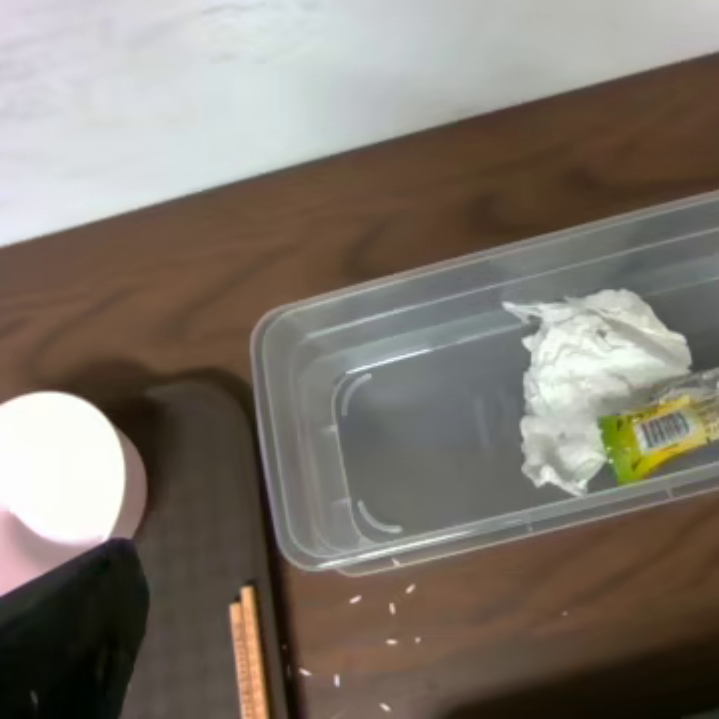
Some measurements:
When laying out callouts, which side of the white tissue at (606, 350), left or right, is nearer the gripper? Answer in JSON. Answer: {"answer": "left"}
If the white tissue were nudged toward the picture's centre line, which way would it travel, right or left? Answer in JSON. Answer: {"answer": "left"}
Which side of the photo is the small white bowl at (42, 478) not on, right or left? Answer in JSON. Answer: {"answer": "right"}
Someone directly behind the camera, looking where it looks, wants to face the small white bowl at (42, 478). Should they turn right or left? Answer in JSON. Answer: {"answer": "left"}
